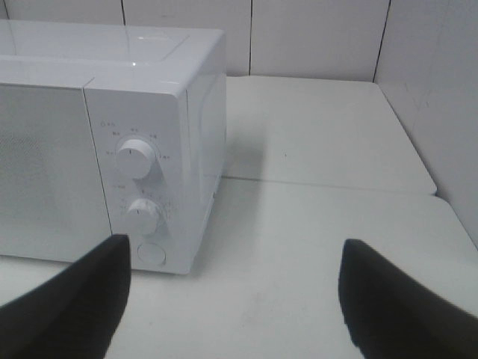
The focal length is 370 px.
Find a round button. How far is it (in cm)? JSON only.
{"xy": [135, 155], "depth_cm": 36.8}
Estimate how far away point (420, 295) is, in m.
0.088
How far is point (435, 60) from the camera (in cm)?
70.4
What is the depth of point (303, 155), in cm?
74.0
